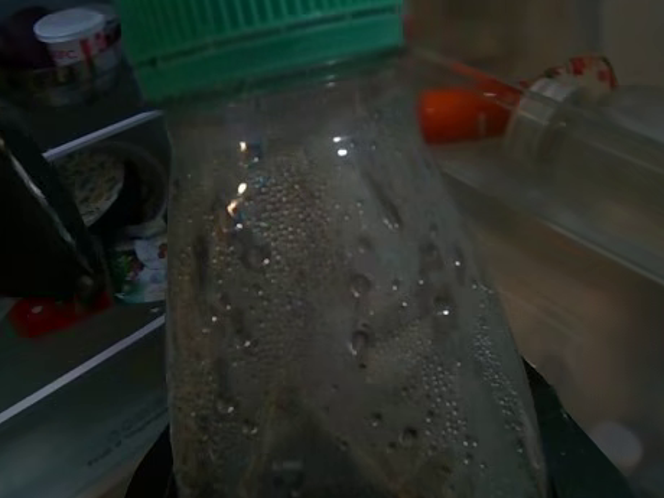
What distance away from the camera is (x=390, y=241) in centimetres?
6.7

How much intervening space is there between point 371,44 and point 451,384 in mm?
39

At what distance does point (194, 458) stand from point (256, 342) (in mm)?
16

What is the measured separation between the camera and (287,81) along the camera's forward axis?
2.49 inches

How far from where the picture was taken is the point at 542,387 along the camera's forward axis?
0.081 metres

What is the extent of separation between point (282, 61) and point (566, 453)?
5.8 cm

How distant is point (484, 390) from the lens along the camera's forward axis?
0.227ft

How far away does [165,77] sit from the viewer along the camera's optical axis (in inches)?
2.56

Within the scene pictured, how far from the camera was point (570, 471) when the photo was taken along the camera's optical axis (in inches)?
2.80

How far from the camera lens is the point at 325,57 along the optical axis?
0.206 feet

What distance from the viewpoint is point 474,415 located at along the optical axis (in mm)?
67

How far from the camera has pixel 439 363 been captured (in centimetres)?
6.7

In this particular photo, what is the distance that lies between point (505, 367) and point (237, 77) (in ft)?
0.152

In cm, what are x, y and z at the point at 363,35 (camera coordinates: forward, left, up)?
(6.3, -0.3, 2.3)

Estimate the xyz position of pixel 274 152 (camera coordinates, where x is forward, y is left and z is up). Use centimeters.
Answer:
(6.6, 0.6, 1.1)

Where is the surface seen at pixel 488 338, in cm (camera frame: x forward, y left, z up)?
(7.2, -1.9, -1.1)
